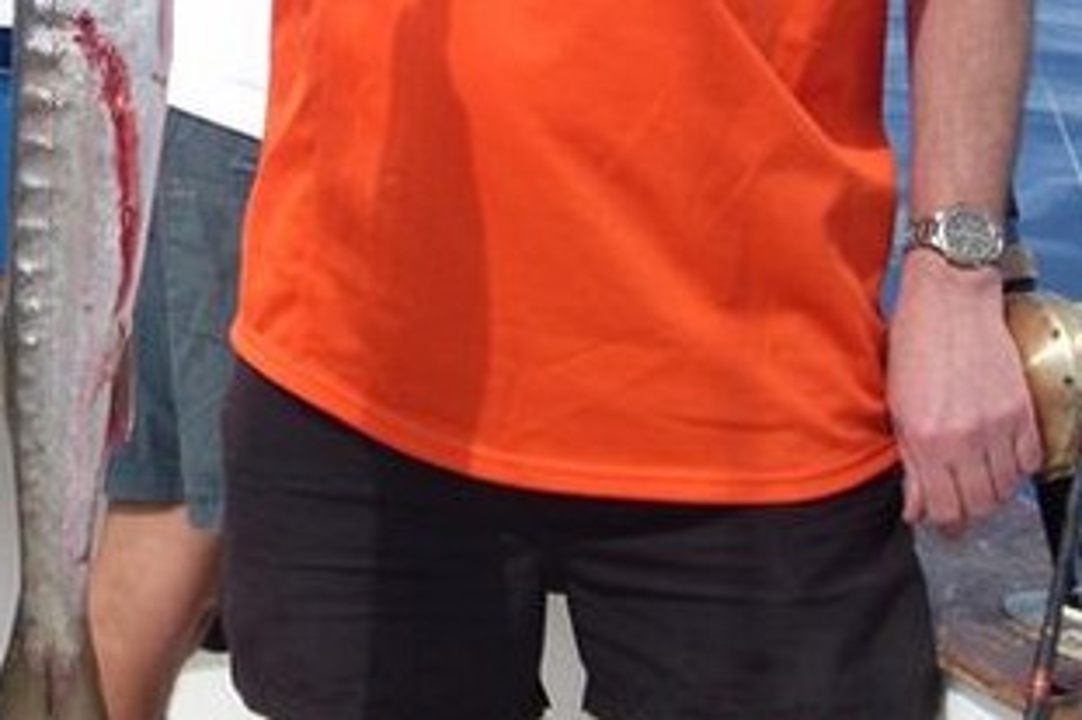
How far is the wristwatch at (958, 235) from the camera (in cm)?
213.0
